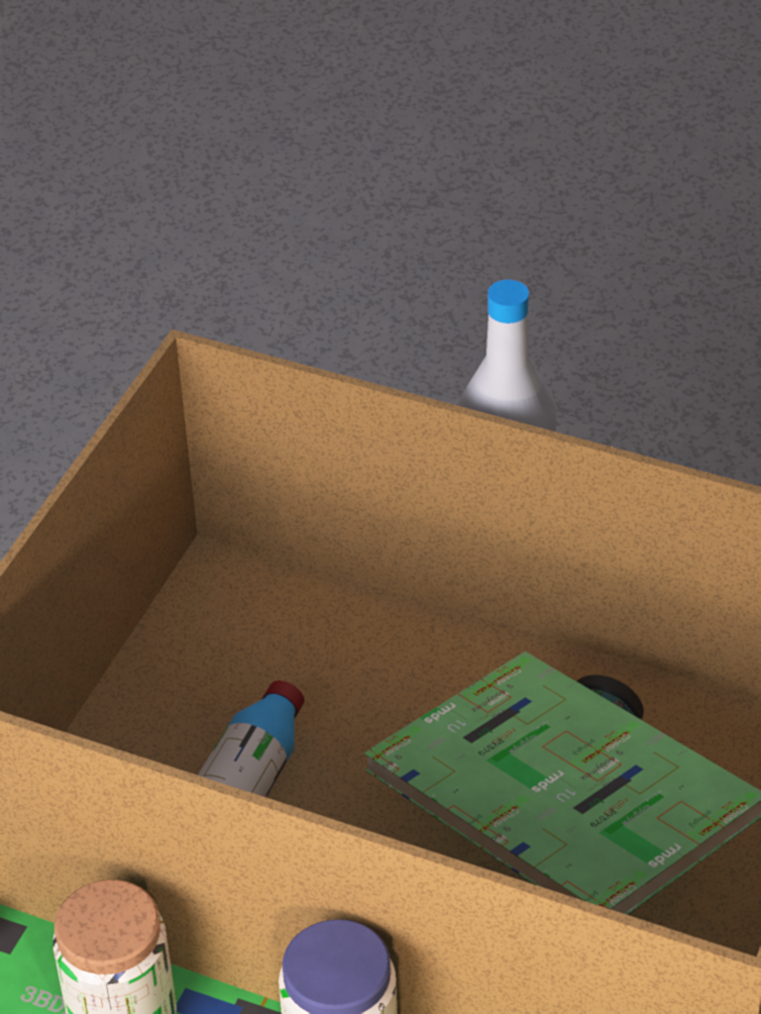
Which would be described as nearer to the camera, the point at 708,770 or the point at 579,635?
the point at 708,770

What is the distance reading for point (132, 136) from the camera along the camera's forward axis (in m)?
3.71

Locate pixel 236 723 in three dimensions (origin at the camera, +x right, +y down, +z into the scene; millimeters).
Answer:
(-108, 162, 1893)

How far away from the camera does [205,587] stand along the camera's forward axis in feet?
6.76

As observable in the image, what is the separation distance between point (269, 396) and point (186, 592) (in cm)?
19.9

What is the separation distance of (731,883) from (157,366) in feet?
1.91

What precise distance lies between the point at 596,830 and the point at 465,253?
1.84m

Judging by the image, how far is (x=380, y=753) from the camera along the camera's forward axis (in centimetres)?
183.6

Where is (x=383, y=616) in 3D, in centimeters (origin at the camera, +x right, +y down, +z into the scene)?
(0.3, 8.8, 203.3)

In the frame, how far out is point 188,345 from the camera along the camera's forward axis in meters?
1.95

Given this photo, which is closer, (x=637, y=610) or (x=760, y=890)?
(x=760, y=890)

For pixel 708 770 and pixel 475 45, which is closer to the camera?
pixel 708 770

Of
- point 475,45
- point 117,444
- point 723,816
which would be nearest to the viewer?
point 723,816

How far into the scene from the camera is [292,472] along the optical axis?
2003 millimetres

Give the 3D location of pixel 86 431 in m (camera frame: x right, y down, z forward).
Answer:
(-0.379, -0.098, 3.260)

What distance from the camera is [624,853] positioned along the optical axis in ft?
5.67

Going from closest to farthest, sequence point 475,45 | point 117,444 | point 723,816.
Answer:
1. point 723,816
2. point 117,444
3. point 475,45

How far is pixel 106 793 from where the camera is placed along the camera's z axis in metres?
1.69

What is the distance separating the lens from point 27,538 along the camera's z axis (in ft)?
5.91

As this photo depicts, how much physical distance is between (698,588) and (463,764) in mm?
235

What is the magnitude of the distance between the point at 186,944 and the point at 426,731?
0.772ft

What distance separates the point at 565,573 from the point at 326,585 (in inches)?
8.46

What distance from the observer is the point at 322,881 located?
1.65 meters
